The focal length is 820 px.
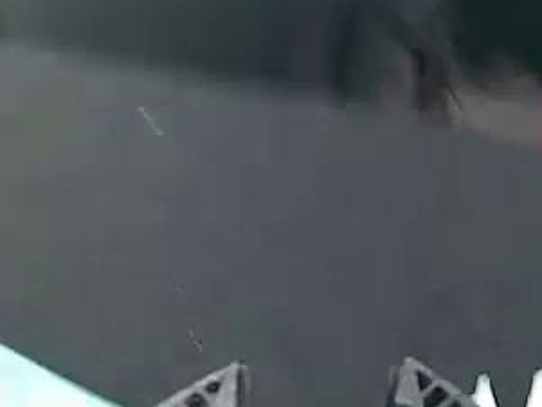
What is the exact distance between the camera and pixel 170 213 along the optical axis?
41.4 cm

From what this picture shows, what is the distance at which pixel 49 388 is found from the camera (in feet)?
1.13

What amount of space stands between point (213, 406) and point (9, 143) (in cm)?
36.9

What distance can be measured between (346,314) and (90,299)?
0.389 ft

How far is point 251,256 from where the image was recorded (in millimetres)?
392

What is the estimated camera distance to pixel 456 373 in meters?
0.34

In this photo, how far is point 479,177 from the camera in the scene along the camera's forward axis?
414 millimetres

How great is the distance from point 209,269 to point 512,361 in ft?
0.47

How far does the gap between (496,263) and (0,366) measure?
0.23 metres

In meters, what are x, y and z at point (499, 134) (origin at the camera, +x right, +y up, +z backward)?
(0.122, 0.037, -0.435)

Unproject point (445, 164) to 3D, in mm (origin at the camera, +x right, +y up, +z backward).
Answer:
(91, 20, -422)

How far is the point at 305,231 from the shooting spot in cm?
39.9

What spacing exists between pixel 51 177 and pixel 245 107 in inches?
4.42

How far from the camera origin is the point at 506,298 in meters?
0.36

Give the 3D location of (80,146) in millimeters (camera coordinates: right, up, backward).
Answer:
(-104, 31, -452)

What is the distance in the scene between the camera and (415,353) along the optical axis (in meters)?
0.35

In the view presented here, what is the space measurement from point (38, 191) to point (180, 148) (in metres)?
0.08

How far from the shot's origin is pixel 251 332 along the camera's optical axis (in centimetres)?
36.3
